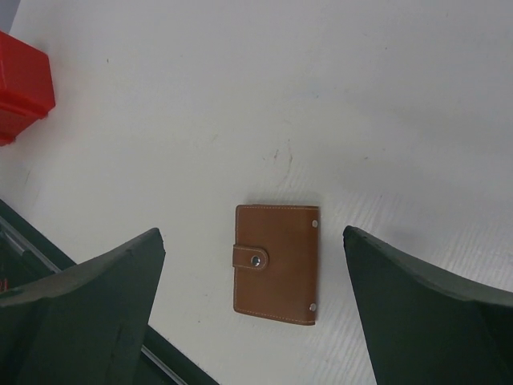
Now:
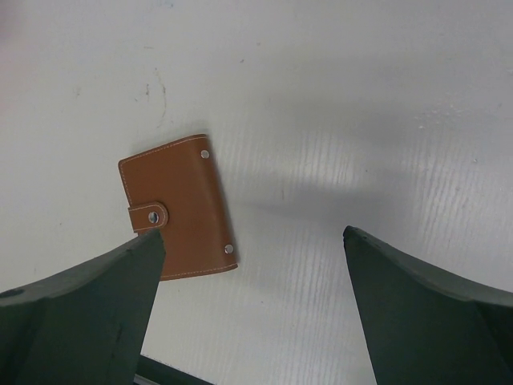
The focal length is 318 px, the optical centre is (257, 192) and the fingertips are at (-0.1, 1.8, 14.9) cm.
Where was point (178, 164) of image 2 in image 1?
[289, 225]
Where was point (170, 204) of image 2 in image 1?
[272, 254]
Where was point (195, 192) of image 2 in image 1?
[297, 251]
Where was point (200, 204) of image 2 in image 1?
[298, 263]
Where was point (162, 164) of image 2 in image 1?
[275, 220]
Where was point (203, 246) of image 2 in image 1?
[291, 298]
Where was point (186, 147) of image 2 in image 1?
[300, 214]
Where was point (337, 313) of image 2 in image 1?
out of view
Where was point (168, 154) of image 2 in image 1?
[282, 213]
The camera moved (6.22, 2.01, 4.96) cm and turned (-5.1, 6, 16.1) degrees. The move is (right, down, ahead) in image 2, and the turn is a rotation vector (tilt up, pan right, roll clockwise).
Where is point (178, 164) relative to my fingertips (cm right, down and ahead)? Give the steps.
In image 1: (289, 225)
Lens distortion: small
With the camera's turn undone = (289, 225) rotated by (5.1, -6, -16.1) degrees = (260, 191)
Parallax in x = 260 - 178 = 82 px
Pixels from centre = 260 - 257 = 3 px
Depth = (focal length · move right - pixels from centre · move ahead) / parallax = (318 · 6.22 - 3 · 4.96) / 82 = (1977.96 - 14.88) / 82 = 1963.08 / 82 = 23.9 cm
Right of the camera = (x - centre x) · depth / focal length = (178 - 257) · 23.9 / 318 = -5.9 cm
Down from the camera = (y - centre y) · depth / focal length = (164 - 192) · 23.9 / 318 = -2.1 cm
From the fingertips = (right, down, depth) - fingertips = (-5.9, -2.1, 23.9) - (-0.1, 1.8, 14.9) = (-5.8, -3.9, 9.0) cm
If I closed now, would that point be between the fingertips? no
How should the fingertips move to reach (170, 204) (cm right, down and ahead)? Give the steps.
In image 1: (272, 254)
Lens distortion: small
With the camera's turn undone = (272, 254) rotated by (5.1, -6, -16.1) degrees = (252, 223)
Parallax in x = 252 - 170 = 82 px
Pixels from centre = 252 - 257 = -5 px
Depth = (focal length · move right - pixels from centre · move ahead) / parallax = (318 · 6.22 - (-5) · 4.96) / 82 = (1977.96 - (-24.8)) / 82 = 2002.76 / 82 = 24.4 cm
Right of the camera = (x - centre x) · depth / focal length = (170 - 257) · 24.4 / 318 = -6.7 cm
Down from the camera = (y - centre y) · depth / focal length = (204 - 192) · 24.4 / 318 = 0.9 cm
From the fingertips = (right, down, depth) - fingertips = (-6.7, 0.9, 24.4) - (-0.1, 1.8, 14.9) = (-6.6, -0.9, 9.5) cm
If I closed now, would that point be between the fingertips? no
